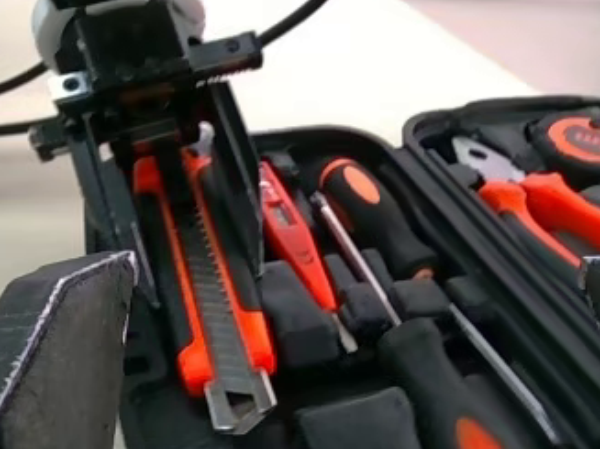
the point at (366, 339) camera distance ... 245mm
the point at (232, 275) depth ... 226mm
the point at (384, 35) depth value ... 540mm
straight-line distance the point at (384, 35) to the point at (125, 195) ... 347mm
measured distance the point at (72, 77) to the point at (101, 41) ... 16mm
true distance the point at (366, 339) to the point at (226, 171) ... 73mm
the point at (101, 41) z distance from camera ... 237mm
the point at (226, 171) depth estimate ... 240mm
